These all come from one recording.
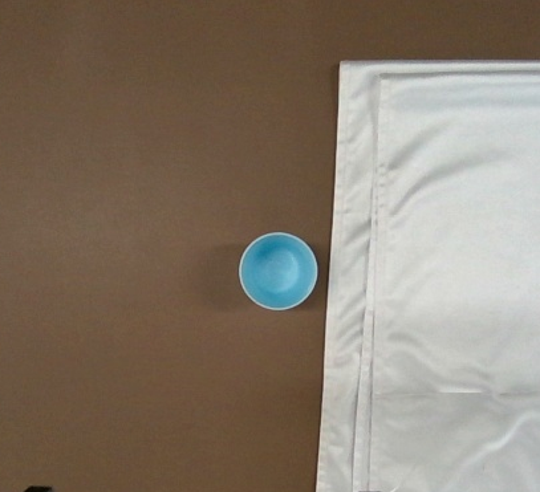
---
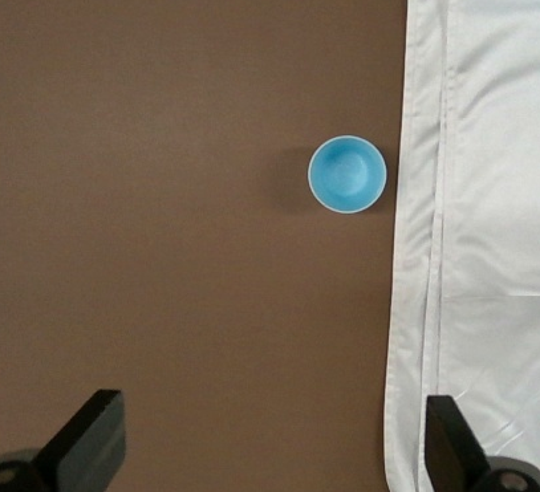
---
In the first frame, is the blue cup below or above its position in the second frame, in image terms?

below

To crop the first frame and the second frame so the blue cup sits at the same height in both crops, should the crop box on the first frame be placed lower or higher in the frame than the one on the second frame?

lower

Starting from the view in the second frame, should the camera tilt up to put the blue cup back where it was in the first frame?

yes

